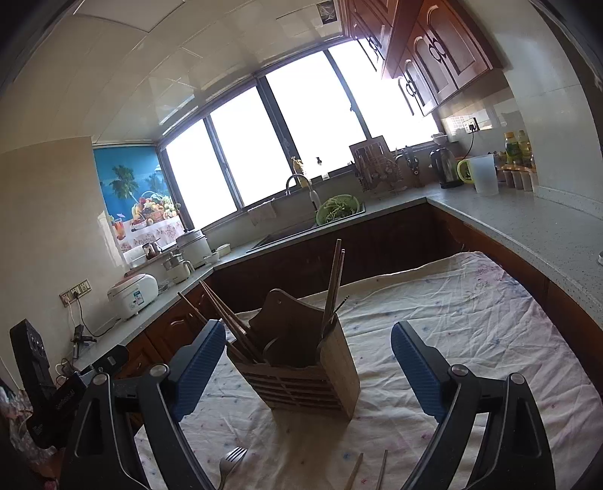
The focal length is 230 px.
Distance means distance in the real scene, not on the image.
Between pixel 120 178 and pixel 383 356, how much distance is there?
2.346m

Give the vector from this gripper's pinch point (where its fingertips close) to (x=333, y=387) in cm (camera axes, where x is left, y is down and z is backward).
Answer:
(-2.9, 11.0, -10.6)

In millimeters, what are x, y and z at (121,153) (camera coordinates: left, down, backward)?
(1786, -1012, -1523)

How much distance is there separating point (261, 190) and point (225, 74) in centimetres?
119.8

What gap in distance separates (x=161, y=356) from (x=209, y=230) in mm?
1430

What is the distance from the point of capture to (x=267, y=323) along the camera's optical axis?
0.320m

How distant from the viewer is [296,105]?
1.717 m

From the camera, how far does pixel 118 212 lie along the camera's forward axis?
4.804ft

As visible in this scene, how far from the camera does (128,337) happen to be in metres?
0.807

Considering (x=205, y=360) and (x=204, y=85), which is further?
(x=204, y=85)

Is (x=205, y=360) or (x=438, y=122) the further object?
(x=438, y=122)

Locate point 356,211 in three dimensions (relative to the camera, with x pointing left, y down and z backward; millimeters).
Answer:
(-310, -292, -1404)

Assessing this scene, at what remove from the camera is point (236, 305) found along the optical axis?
63.26 inches

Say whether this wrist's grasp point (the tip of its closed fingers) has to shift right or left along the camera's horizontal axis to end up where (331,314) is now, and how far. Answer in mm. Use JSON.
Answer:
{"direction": "right", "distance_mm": 28}

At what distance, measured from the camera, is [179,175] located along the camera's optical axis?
2169mm

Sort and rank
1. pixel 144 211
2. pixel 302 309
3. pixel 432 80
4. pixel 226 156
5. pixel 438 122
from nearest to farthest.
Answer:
pixel 302 309 < pixel 432 80 < pixel 438 122 < pixel 144 211 < pixel 226 156

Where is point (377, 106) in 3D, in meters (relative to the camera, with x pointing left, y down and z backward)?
(-0.589, -1.268, -1.575)

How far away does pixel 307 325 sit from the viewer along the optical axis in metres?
0.290

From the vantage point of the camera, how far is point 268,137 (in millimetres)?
1874

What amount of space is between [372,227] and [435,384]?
47.57 inches

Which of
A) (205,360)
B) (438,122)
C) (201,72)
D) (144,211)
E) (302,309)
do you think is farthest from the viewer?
(144,211)

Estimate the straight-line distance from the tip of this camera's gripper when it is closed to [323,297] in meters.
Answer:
0.465

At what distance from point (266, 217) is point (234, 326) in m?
1.673

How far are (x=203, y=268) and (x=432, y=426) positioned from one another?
1748 mm

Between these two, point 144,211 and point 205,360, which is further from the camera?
point 144,211

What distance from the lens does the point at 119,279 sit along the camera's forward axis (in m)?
1.279

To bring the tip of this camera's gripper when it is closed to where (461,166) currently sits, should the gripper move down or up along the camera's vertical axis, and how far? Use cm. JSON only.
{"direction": "up", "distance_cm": 42.5}
